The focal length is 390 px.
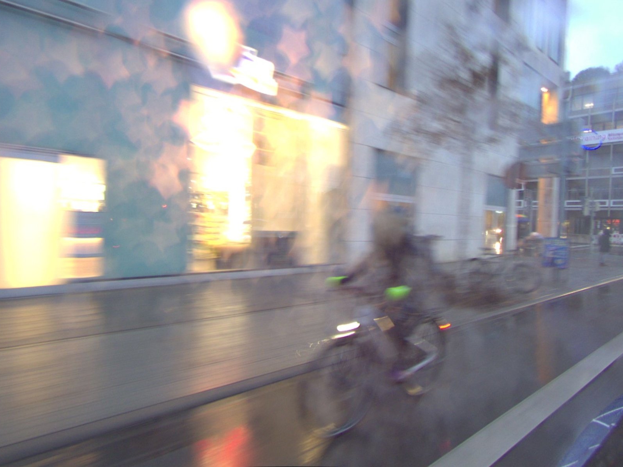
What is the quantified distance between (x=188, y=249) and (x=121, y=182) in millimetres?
1859

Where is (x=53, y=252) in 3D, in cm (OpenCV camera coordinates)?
(-447, 32, 651)

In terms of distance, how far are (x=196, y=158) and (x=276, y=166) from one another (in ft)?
21.5

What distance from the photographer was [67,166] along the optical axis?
21.5ft

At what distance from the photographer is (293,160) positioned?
43.9 ft

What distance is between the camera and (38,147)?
20.5 feet

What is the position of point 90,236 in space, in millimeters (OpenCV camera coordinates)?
(-4032, 55, 6887)

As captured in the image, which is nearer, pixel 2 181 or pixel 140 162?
pixel 2 181

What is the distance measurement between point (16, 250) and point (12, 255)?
9cm

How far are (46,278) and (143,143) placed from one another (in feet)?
9.52

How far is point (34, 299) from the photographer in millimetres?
6226

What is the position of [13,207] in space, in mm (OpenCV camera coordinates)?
(-4832, -408, 6069)

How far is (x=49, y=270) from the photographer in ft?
21.3

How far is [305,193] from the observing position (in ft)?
33.7

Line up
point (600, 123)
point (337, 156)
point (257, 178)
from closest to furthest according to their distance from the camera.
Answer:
1. point (257, 178)
2. point (337, 156)
3. point (600, 123)

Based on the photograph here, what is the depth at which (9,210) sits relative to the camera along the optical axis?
604 centimetres

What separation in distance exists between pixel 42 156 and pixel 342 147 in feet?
24.7

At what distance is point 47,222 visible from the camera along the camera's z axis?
6419 millimetres

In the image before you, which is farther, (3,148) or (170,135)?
(170,135)

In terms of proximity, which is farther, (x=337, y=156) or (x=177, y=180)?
(x=337, y=156)

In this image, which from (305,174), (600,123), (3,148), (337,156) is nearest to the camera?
(3,148)

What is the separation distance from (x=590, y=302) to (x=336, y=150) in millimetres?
6952

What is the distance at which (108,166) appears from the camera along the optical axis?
7.02m
